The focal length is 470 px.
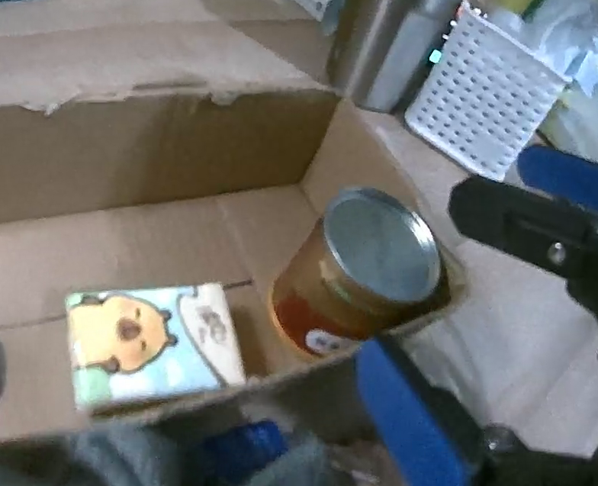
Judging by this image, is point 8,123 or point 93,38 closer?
point 8,123

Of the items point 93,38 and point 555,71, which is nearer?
point 555,71

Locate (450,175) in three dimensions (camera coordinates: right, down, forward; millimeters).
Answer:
(123, -51, 358)

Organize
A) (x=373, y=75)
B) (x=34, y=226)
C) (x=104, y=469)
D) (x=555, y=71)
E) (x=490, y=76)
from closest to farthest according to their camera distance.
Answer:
(x=104, y=469)
(x=34, y=226)
(x=555, y=71)
(x=490, y=76)
(x=373, y=75)

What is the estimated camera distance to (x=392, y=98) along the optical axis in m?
0.366

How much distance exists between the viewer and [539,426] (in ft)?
0.811

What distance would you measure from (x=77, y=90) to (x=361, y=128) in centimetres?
18.6

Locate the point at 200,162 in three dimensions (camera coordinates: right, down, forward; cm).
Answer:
(-4.7, -3.9, 22.1)

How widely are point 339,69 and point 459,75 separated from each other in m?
0.098

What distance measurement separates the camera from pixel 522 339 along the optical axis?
28.3cm

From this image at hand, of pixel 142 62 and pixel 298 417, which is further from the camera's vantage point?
pixel 142 62

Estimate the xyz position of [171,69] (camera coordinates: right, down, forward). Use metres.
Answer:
(-0.091, -0.128, 0.318)

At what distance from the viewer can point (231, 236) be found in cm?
23.5

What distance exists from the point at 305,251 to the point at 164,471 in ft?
0.364

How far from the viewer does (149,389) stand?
0.151 metres

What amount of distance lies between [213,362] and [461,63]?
0.910ft

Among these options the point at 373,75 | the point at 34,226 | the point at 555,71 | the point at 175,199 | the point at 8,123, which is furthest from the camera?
the point at 373,75

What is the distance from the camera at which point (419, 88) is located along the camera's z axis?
1.189 feet

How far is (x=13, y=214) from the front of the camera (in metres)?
0.184

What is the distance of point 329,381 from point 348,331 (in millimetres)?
43

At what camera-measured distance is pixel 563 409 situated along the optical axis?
0.262m

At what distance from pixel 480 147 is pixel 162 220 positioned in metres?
0.259

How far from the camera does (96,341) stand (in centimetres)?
15.3
